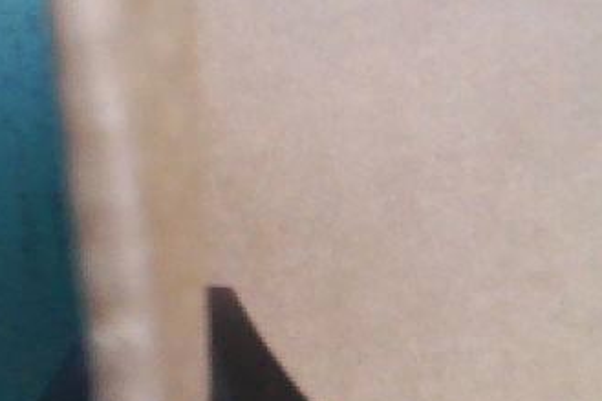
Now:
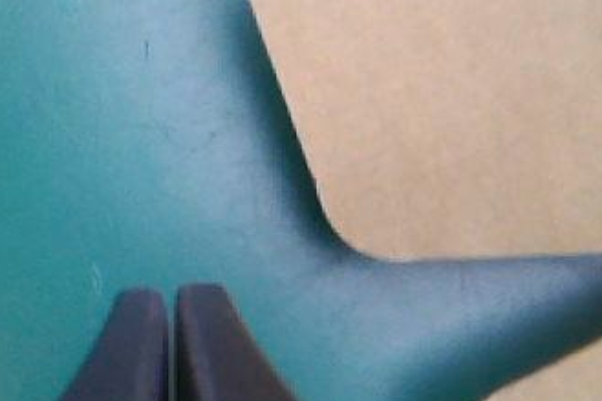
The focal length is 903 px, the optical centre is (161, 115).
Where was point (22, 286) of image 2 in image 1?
out of view
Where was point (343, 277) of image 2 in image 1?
out of view
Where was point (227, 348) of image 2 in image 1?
on the gripper
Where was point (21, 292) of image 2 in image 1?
out of view
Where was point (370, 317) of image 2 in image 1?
out of view
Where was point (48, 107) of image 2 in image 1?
out of view
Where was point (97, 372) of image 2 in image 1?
on the gripper
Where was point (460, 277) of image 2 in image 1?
out of view
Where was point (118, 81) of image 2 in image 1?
out of view
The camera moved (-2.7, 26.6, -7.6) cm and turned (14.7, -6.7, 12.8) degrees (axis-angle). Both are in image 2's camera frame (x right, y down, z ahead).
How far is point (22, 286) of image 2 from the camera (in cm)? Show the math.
Match in image 1: out of view, so can't triangulate
Depth ≈ 26.7 cm
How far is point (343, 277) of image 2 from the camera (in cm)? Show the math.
Match in image 1: out of view, so can't triangulate
Depth ≈ 25.9 cm
